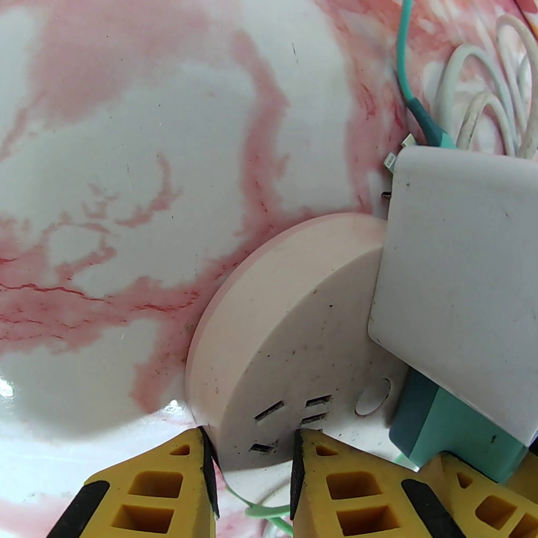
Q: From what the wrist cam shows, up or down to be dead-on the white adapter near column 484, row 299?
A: Up
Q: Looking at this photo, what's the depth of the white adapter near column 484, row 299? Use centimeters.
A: 6 cm
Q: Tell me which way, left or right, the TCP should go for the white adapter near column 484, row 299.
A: Right
